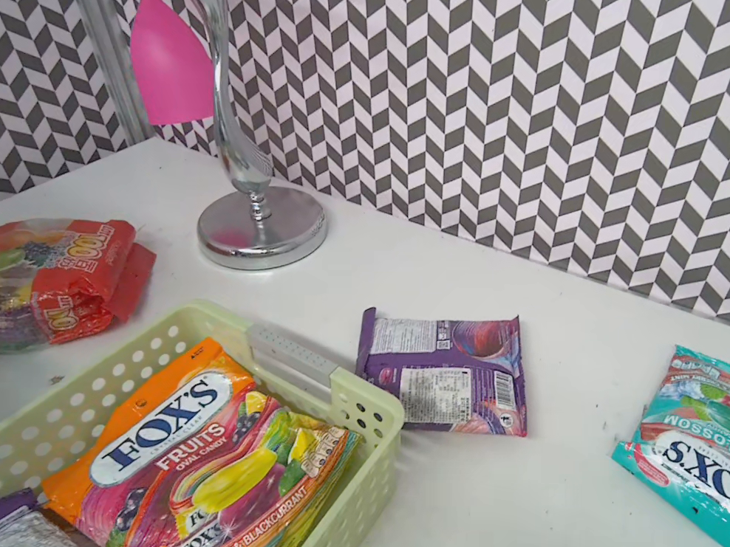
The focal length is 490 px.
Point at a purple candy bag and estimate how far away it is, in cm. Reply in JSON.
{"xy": [451, 366], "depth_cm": 44.4}
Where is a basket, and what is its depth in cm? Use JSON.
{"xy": [26, 449], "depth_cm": 33.6}
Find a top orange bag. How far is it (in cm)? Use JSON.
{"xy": [204, 467], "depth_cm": 33.9}
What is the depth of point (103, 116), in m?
0.78
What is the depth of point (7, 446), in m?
0.33
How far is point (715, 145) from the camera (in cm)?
47.5
